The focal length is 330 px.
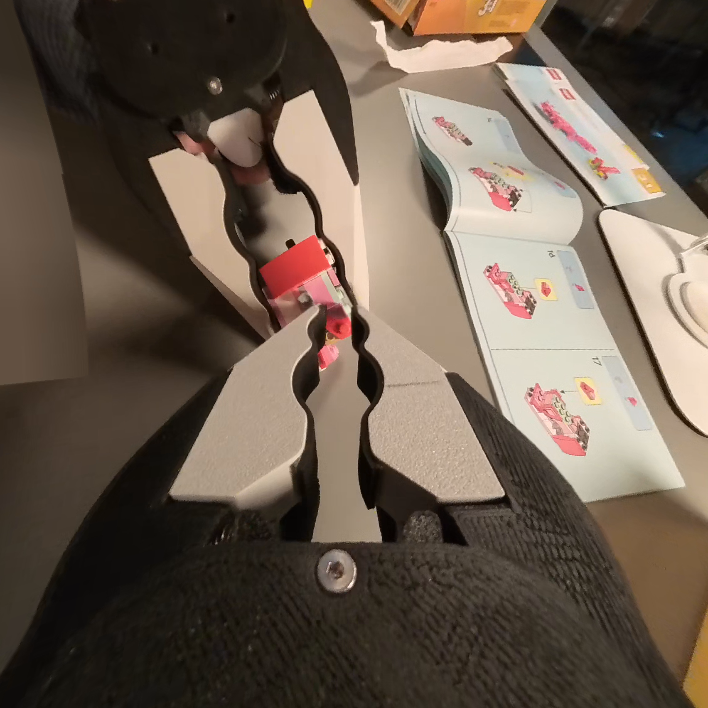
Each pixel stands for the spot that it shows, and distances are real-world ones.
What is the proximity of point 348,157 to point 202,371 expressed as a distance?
12.2 centimetres

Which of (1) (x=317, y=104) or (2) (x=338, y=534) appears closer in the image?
(1) (x=317, y=104)

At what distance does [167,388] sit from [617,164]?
1.697ft

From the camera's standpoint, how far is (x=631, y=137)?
1.486ft

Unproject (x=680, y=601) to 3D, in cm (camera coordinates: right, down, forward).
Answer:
(17.6, 13.3, 19.7)

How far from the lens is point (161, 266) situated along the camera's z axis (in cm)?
18.0

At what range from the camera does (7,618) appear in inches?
4.51

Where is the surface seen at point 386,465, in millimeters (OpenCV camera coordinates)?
(6, 23, 71)

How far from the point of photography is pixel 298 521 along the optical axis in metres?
0.15

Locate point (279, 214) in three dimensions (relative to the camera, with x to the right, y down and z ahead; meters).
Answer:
(-0.052, -0.095, 0.220)

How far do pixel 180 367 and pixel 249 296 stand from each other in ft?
0.17

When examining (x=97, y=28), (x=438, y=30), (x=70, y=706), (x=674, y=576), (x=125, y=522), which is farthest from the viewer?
(x=438, y=30)

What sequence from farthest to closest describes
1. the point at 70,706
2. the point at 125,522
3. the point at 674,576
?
the point at 674,576
the point at 125,522
the point at 70,706

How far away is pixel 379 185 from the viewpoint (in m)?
0.26

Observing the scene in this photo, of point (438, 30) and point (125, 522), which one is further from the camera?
point (438, 30)

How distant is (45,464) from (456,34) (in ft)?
2.00

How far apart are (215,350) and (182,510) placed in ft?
0.40

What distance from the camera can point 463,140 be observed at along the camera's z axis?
0.32 meters

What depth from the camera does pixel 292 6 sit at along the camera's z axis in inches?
4.76

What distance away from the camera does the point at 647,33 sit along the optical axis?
112.18 inches

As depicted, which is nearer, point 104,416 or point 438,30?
point 104,416

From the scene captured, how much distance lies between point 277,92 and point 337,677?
18.0 centimetres

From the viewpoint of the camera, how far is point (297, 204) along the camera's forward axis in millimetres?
229
